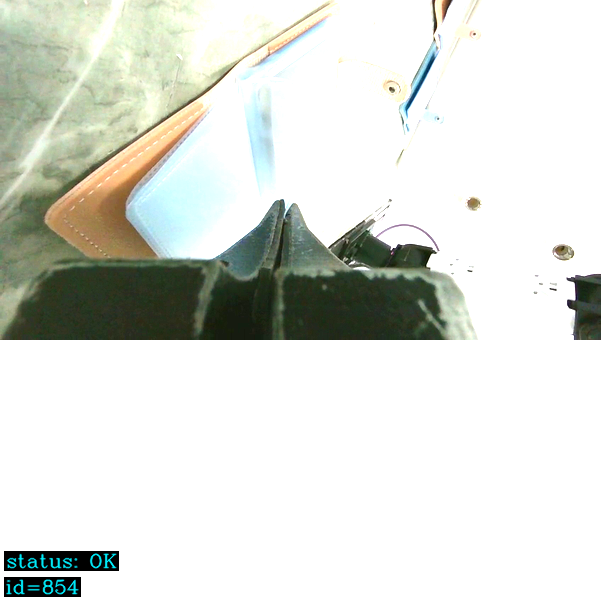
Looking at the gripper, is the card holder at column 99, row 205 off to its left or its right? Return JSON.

{"result": "left"}

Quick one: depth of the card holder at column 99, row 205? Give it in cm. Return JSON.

{"result_cm": 9.8}

